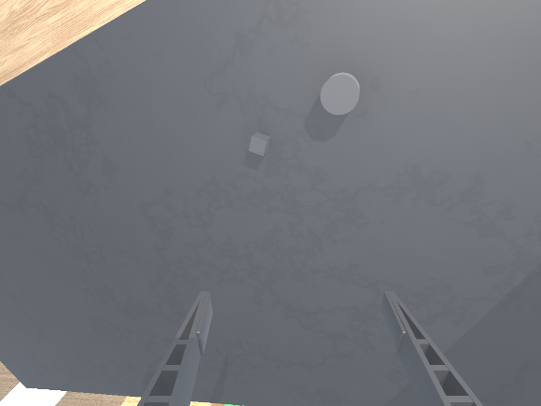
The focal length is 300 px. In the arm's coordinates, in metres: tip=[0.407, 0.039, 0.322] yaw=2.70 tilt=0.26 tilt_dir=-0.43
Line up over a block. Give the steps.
Block: pixel (259, 144)
Spot straight below the gripper: (339, 138)
Gap right in the image ≈ -0.091 m
Gap up in the image ≈ -0.007 m
Image right, in the arm's axes = (cos(yaw), sin(yaw)) = (cos(2.70), sin(2.70)) = (-0.904, 0.427)
Image up, in the arm's axes = (-sin(yaw), cos(yaw)) = (-0.427, -0.904)
Move = gap right × image right + gap up × image up = -0.091 × (-0.904, 0.427) + (-0.007) × (-0.427, -0.904) = (0.085, -0.033) m
Target = tip + move = (0.407, 0.039) + (0.085, -0.033) = (0.492, 0.006) m
Length of the move = √(0.085² + (-0.033)²) = 0.091 m
Lined up before moving (within 0.02 m)? 0.091 ≥ 0.02, so no
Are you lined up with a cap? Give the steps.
Cap: pixel (339, 93)
Spot straight below the gripper: (339, 138)
Gap right in the image ≈ -0.002 m
Gap up in the image ≈ 0.052 m
Image right, in the arm's axes = (cos(yaw), sin(yaw)) = (cos(2.70), sin(2.70)) = (-0.904, 0.427)
Image up, in the arm's axes = (-sin(yaw), cos(yaw)) = (-0.427, -0.904)
Move = gap right × image right + gap up × image up = -0.002 × (-0.904, 0.427) + 0.052 × (-0.427, -0.904) = (-0.020, -0.048) m
Target = tip + move = (0.407, 0.039) + (-0.020, -0.048) = (0.387, -0.009) m
Length of the move = √((-0.020)² + (-0.048)²) = 0.052 m
Lined up (within 0.02 m)? 0.052 ≥ 0.02, so no
